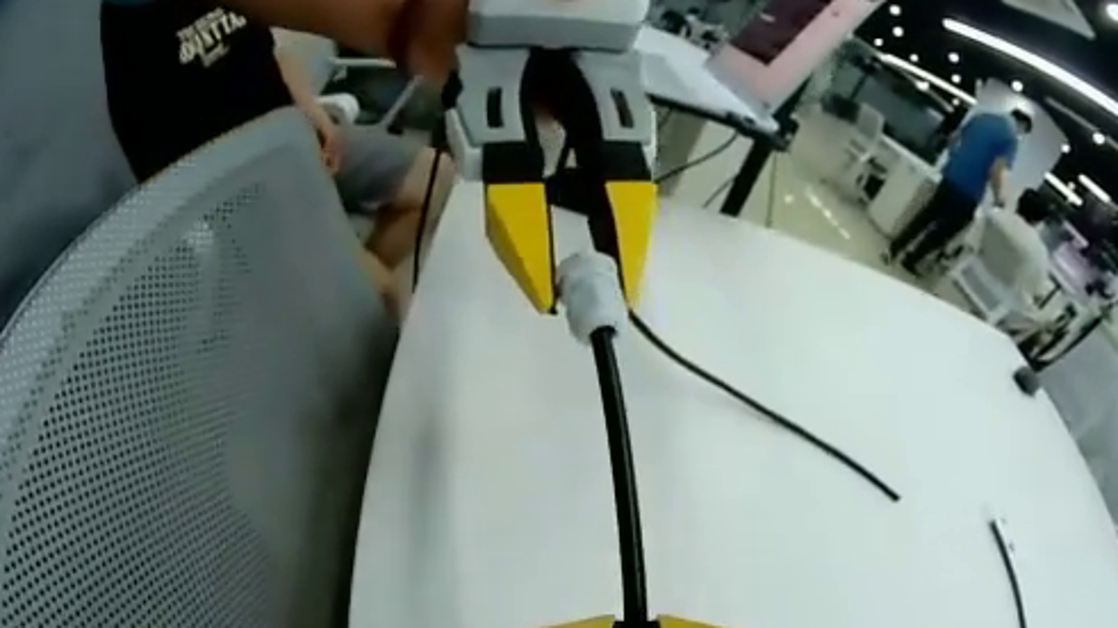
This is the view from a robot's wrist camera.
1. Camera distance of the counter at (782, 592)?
It's about 27.7 cm away.
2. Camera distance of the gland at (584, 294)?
It's about 14.9 cm away.
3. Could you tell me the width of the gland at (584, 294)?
Maybe 1.9 cm.
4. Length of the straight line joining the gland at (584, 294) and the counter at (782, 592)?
Somewhere around 23.6 cm.
